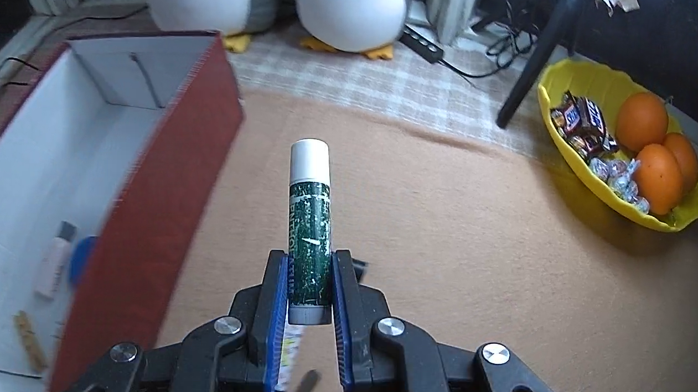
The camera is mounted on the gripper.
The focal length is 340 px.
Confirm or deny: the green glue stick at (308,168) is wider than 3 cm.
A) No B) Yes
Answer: A)
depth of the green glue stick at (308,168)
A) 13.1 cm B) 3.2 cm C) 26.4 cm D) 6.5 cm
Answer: A)
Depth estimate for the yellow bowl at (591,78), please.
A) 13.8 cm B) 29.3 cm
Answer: B)
